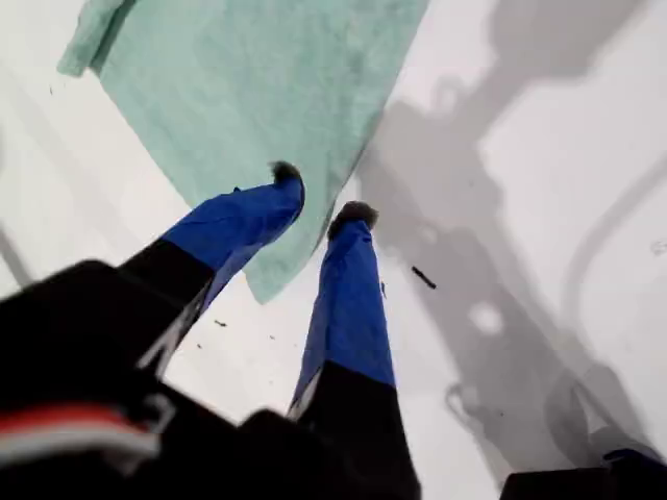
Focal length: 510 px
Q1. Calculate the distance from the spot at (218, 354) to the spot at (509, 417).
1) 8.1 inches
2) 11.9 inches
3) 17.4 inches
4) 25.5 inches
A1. 1

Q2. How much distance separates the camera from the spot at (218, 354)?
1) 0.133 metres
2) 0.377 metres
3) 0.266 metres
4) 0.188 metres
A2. 2

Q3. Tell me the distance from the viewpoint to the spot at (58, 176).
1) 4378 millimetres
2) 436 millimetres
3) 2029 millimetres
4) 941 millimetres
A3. 2

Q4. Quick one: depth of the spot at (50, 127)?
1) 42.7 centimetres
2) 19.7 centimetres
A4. 1

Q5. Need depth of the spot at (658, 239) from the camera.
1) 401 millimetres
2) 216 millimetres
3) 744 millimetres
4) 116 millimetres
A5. 2

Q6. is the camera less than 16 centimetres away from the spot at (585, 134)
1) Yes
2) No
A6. 2

